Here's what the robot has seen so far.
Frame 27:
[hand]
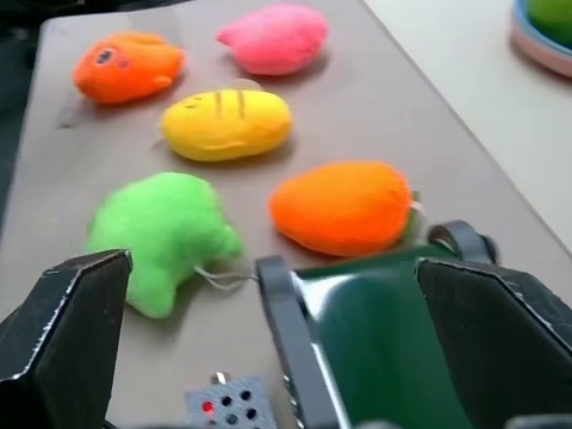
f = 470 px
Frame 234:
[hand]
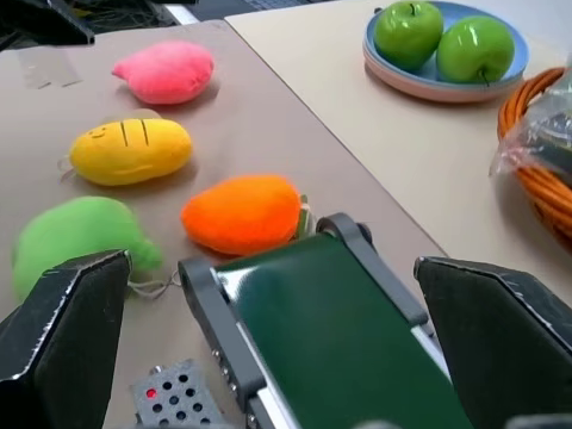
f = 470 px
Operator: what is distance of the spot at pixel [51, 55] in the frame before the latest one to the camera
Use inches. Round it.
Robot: About 20 inches.
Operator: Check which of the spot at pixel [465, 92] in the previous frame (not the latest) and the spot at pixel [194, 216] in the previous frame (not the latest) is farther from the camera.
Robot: The spot at pixel [465, 92] in the previous frame (not the latest).
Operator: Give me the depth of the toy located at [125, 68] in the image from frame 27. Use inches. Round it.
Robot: About 17 inches.
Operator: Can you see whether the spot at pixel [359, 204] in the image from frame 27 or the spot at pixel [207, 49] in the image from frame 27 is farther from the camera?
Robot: The spot at pixel [207, 49] in the image from frame 27.
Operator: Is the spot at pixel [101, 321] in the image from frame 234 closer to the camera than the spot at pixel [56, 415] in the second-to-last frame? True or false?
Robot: False.
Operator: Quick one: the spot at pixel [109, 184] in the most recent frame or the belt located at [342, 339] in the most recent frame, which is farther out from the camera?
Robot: The spot at pixel [109, 184] in the most recent frame.
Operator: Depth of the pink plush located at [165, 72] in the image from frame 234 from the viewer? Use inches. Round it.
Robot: About 19 inches.
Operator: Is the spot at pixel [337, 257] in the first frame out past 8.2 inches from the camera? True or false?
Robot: True.
